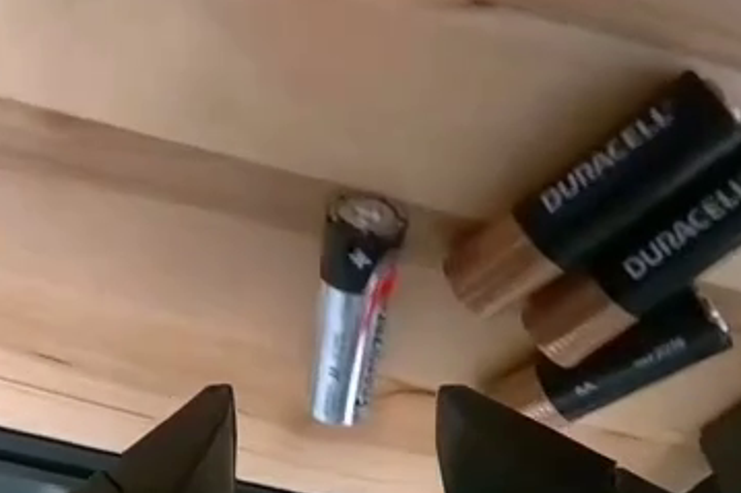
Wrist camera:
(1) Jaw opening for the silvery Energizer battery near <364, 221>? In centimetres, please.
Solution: 1.2
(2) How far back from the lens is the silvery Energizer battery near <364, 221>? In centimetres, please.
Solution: 11.7
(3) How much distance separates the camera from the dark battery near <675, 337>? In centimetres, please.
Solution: 12.0
